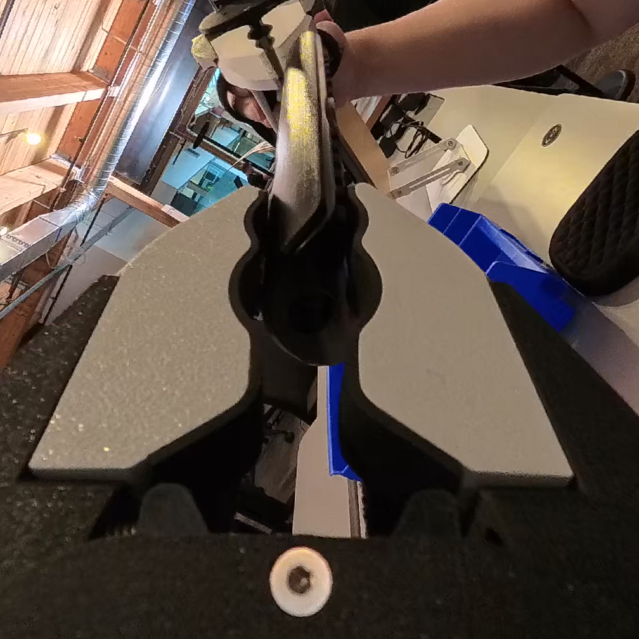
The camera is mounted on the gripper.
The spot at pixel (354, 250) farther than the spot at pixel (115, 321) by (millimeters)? 30 mm
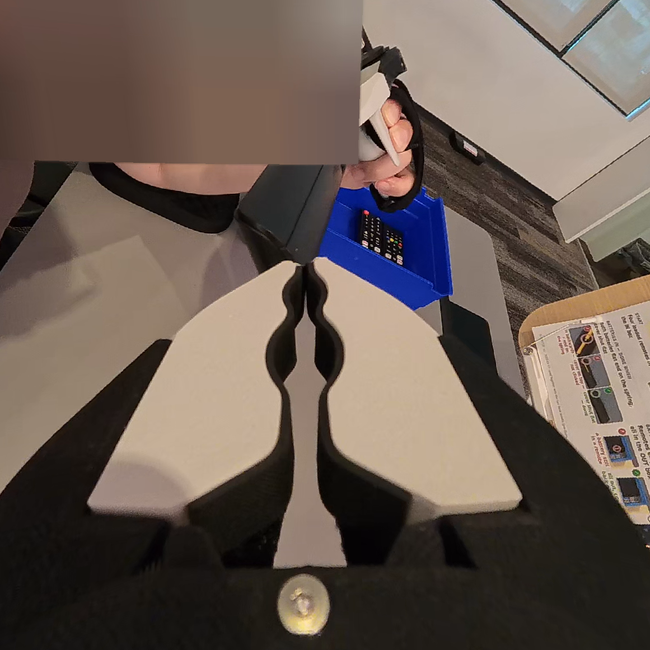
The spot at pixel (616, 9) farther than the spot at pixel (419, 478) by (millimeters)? 2465 mm
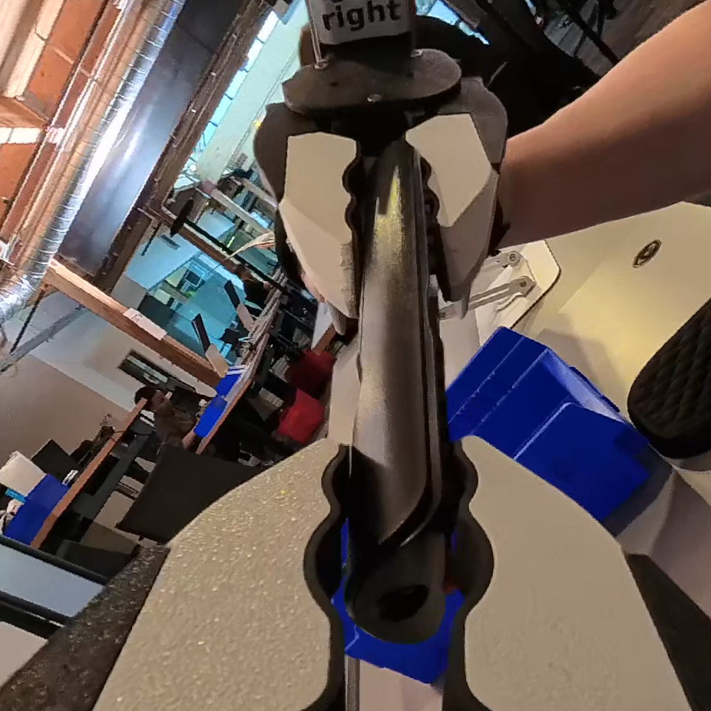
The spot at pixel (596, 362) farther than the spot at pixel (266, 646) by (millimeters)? 558 mm
